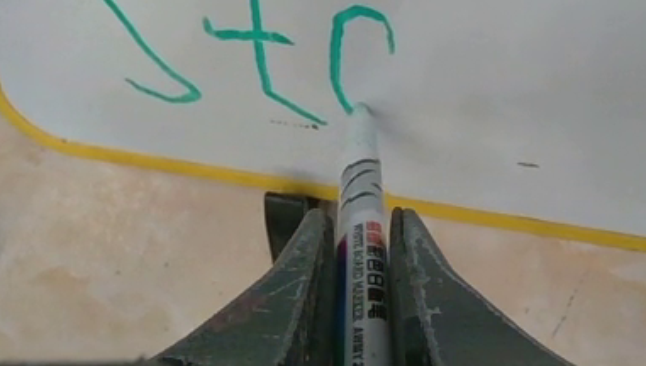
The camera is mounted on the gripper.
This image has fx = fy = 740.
Can you tell how far the point at x=478, y=304 is from the camera? Report lengths in millimeters.
=> 96 millimeters.
If you measured straight from the white marker at x=360, y=271 to the point at x=226, y=299 with a ruler, what would you get? Report lengths in millimeters.
=> 151 millimeters.
I'm trying to figure out if the white marker at x=360, y=271 or the point at x=21, y=324 is closer to the camera. Which?
=> The white marker at x=360, y=271.
Quick one: depth of the point at x=450, y=348? Report lengths in millimeters.
=> 81 millimeters.
How far away does the point at x=538, y=290 sit from the point where this was shot? Report lengths in millimeters.
=> 247 millimeters.
I need the actual distance from the point at x=478, y=304 to the point at x=589, y=329, not the on-screen one. Report lengths in millimeters.
=> 165 millimeters.
So how far away from us is the point at x=589, y=329 in this picture? Report lengths in millimeters.
=> 242 millimeters.
